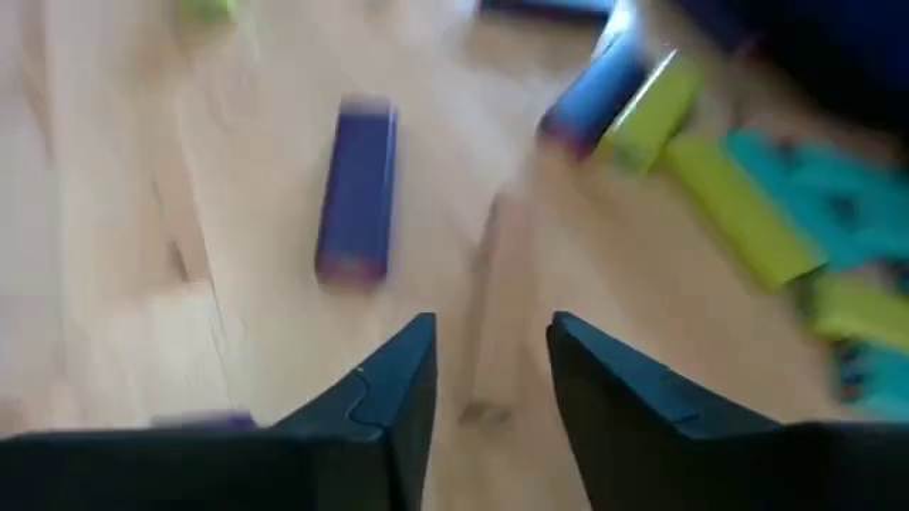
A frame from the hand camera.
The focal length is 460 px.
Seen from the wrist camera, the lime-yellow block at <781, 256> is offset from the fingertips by 122 mm to the right.
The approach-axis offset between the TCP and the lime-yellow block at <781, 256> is 77 mm.
